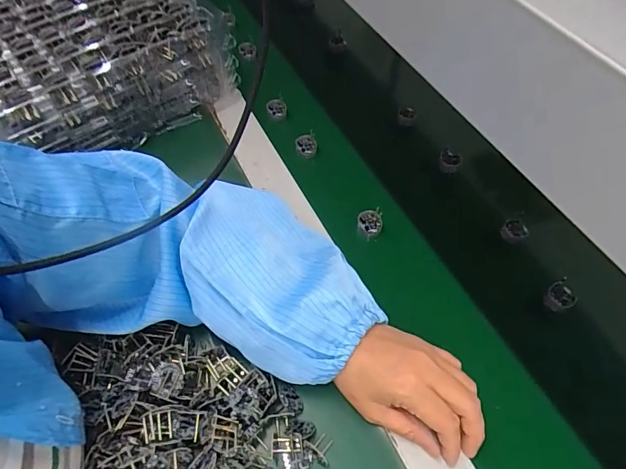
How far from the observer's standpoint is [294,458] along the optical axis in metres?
0.342

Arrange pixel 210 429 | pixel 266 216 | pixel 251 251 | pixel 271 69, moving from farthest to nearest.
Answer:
pixel 271 69 > pixel 266 216 > pixel 251 251 > pixel 210 429

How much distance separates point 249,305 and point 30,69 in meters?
0.379

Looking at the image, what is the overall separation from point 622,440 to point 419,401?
0.343 metres

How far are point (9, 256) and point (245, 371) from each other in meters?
0.194

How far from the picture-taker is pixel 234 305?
1.113ft

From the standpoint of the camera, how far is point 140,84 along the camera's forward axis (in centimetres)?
50.1

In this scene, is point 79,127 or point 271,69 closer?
point 79,127

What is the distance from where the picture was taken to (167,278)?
36.4 centimetres

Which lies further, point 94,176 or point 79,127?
point 79,127

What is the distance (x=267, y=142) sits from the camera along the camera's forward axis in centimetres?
54.6

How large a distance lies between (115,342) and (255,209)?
0.588 feet

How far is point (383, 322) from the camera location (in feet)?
1.229

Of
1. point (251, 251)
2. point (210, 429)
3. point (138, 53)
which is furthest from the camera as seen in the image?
point (138, 53)

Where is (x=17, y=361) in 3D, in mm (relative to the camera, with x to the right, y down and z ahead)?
(-191, 82, 274)

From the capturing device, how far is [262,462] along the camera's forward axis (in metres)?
0.342

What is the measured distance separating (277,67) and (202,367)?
492 mm

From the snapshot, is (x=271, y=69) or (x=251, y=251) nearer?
(x=251, y=251)

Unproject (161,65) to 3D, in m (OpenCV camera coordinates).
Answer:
(-0.184, -0.205, 0.515)

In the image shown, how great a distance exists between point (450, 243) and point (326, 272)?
20.3 cm

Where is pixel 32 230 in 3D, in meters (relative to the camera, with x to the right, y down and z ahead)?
(-0.185, -0.003, 0.280)

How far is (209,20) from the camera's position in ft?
1.683

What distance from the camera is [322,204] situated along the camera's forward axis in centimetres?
49.3
